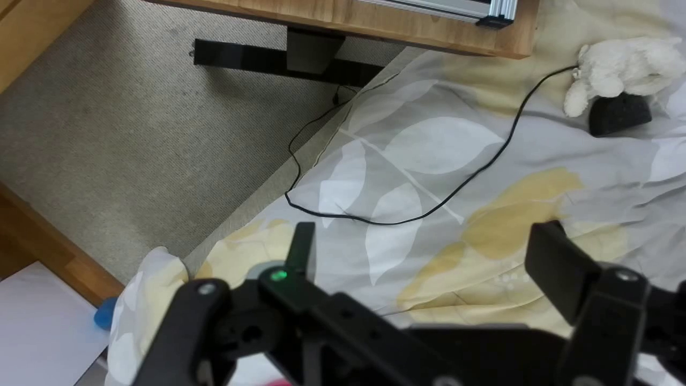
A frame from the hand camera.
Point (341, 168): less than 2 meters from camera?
yes
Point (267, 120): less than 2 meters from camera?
yes
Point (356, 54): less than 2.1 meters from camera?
yes
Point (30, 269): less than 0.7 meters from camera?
no
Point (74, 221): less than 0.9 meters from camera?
no
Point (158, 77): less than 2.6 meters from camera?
yes
